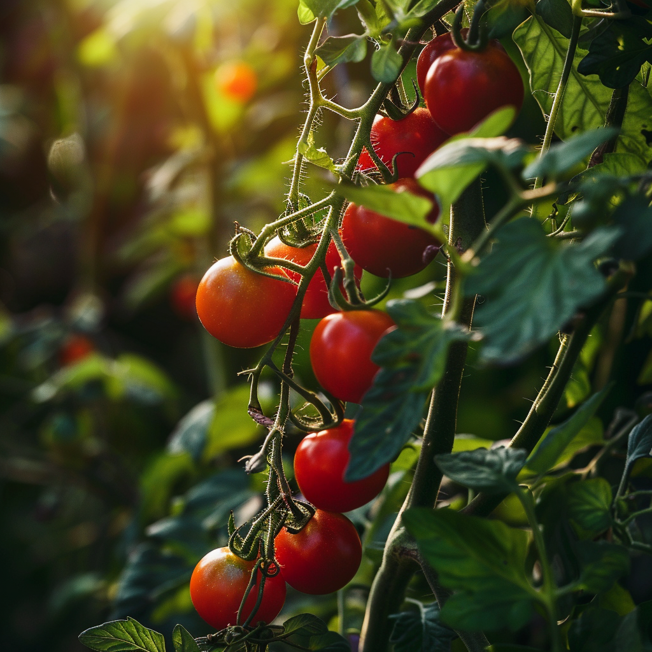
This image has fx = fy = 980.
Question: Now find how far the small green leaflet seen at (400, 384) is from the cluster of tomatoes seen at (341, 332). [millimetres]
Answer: Best guess: 44 mm.

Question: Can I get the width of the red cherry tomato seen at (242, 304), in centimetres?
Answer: Close to 3.1 cm.

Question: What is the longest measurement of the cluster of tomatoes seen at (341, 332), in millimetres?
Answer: close to 213 mm

